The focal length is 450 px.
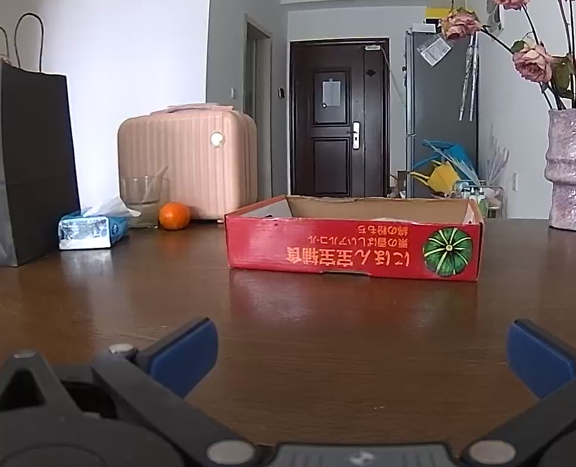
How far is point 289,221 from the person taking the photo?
1.812 ft

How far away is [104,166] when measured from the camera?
3401 millimetres

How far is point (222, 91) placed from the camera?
343.0 cm

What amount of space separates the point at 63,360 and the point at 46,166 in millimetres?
515

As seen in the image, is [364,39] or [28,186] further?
[364,39]

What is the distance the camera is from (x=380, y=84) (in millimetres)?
4891

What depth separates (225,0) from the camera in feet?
10.637

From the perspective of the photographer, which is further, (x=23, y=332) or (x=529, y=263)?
(x=529, y=263)

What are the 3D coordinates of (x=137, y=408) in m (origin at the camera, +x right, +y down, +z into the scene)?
(-0.027, 0.030, 0.069)

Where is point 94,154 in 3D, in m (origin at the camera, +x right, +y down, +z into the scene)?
(-1.619, -0.623, 3.404)

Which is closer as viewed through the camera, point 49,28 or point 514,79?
point 514,79

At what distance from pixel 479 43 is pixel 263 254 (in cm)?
310.0

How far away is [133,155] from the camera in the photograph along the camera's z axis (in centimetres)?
94.7

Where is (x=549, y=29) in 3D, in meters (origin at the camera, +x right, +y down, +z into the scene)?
(0.958, -0.778, 1.334)

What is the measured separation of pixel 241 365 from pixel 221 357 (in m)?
0.023

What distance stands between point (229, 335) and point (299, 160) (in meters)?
4.986

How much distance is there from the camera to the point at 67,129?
0.805 meters

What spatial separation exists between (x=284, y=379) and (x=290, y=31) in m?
5.302

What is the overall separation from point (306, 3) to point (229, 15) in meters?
1.725

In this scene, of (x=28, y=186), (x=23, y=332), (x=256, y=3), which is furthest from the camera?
(x=256, y=3)

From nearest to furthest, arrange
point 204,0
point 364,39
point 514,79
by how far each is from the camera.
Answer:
point 514,79 → point 204,0 → point 364,39

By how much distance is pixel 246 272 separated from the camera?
57.9cm

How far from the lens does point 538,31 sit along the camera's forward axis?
148.0cm
